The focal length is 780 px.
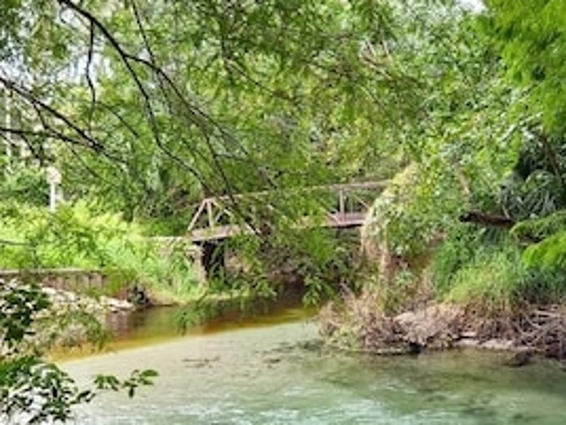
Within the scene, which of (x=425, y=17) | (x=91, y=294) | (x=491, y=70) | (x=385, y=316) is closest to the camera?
(x=425, y=17)

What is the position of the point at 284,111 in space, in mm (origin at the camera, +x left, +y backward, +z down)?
(-15, -3624, -467)

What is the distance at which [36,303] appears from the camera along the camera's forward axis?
4.35 metres

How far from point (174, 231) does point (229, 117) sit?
729 millimetres

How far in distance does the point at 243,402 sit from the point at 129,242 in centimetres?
504

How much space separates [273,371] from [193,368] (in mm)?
1163

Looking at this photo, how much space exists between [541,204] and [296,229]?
6.93m

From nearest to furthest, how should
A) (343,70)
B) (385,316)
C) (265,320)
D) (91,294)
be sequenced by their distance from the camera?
(343,70) → (91,294) → (385,316) → (265,320)

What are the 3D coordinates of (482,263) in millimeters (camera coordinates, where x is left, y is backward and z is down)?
(-3062, -11599, 777)

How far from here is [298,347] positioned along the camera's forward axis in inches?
479

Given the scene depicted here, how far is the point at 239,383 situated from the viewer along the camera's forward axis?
999 cm

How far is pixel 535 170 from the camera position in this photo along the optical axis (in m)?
9.66

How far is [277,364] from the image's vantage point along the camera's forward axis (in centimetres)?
1100

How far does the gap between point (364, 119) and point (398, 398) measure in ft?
19.5

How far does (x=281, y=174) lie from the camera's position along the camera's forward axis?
3598 mm

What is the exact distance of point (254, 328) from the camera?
46.0 feet

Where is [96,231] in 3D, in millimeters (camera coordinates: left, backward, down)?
(1014, -4490, 107)

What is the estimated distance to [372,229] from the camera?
37.8ft

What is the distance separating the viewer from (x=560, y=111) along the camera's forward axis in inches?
125

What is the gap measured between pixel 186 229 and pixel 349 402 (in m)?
5.30

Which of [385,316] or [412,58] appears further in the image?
[385,316]

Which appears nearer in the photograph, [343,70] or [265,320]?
[343,70]

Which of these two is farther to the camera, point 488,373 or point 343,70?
point 488,373
